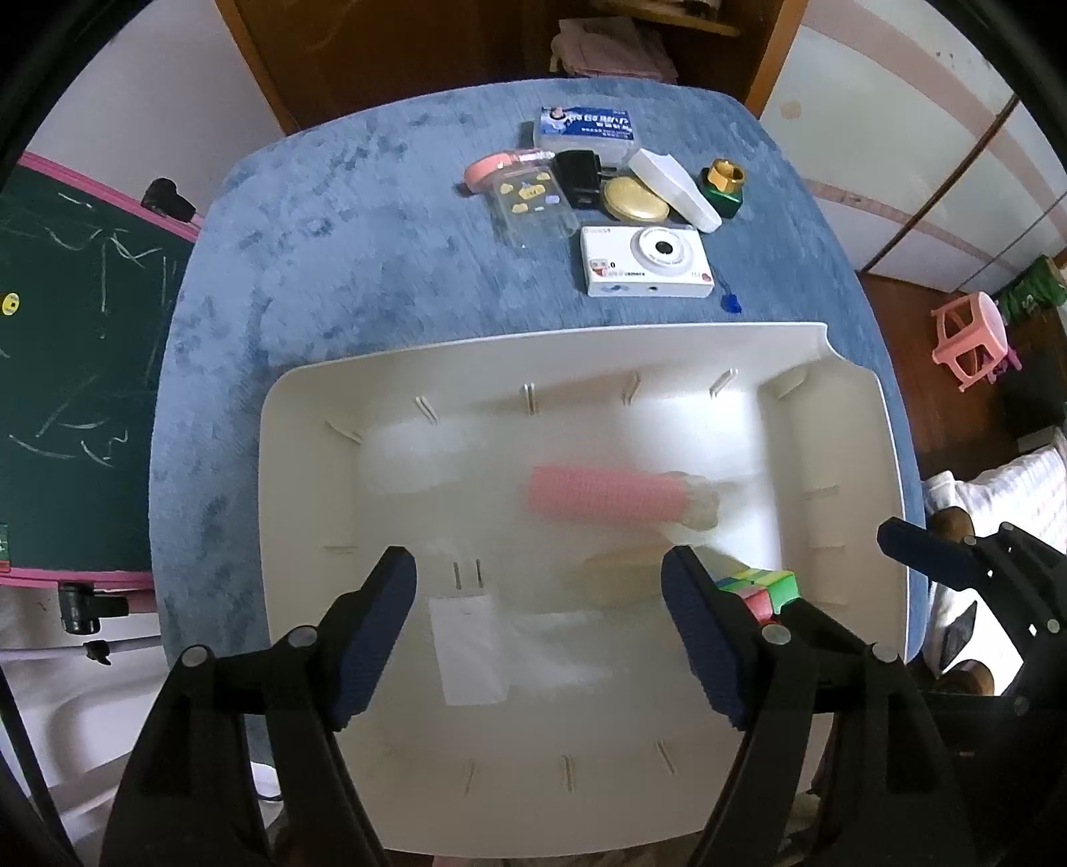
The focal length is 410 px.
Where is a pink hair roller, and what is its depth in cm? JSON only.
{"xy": [604, 501], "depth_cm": 23.1}
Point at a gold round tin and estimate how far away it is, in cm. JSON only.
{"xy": [635, 201], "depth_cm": 26.3}
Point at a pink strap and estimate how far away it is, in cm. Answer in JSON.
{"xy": [491, 169], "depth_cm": 24.9}
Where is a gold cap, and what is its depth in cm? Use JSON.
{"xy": [724, 187], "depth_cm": 25.4}
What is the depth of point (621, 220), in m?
0.270
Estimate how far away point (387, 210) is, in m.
0.285
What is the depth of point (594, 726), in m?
0.205
